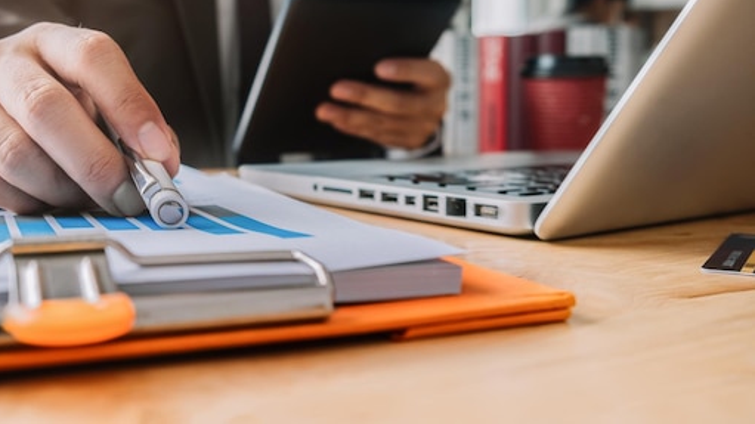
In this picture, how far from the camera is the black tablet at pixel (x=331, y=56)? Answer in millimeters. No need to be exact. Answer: 986
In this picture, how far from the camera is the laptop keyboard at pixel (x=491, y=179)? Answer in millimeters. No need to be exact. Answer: 763
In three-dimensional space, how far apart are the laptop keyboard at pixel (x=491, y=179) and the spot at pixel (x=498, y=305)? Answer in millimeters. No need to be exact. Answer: 249
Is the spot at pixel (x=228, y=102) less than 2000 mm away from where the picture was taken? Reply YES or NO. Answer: YES.
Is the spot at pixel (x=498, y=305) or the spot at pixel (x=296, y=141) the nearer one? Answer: spot at pixel (x=498, y=305)
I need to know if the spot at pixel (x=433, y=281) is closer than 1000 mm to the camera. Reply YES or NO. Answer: YES.
